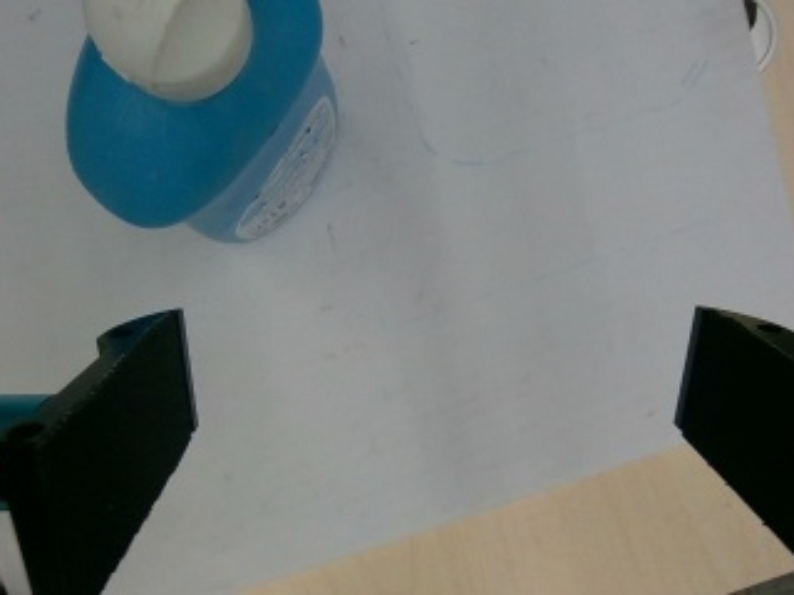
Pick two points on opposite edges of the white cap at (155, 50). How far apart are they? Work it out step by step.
True size: about 2.9 cm
Edge pixels: (100, 50), (246, 50)
Size in pixels = 246 - 100 = 146 px
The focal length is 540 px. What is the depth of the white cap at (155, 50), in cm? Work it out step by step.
Distance from the camera = focal length * true size / size in pixels = 540 * 2.9 / 146 = 10.7 cm
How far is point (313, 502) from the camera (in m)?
0.313
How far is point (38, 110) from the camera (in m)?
0.288
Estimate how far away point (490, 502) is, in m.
0.320
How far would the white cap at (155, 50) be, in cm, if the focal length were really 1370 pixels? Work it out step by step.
Distance from the camera = focal length * true size / size in pixels = 1370 * 2.9 / 146 = 27.2 cm
